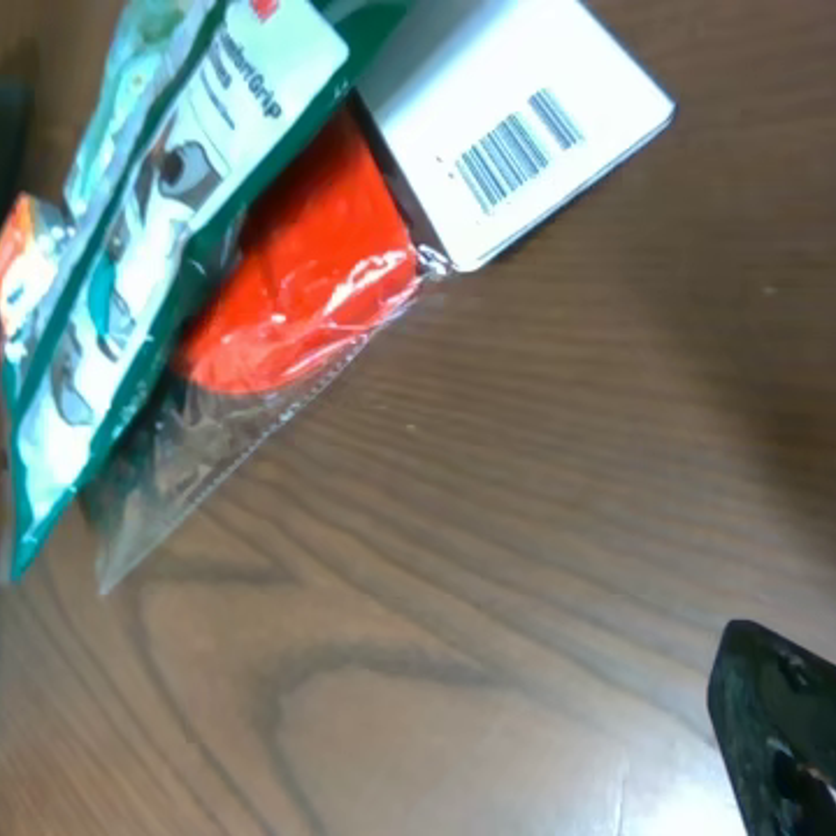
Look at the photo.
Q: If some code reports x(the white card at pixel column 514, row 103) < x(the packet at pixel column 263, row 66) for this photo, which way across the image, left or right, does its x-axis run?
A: left
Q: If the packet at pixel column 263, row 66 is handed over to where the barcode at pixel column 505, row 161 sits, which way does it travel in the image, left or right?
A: right
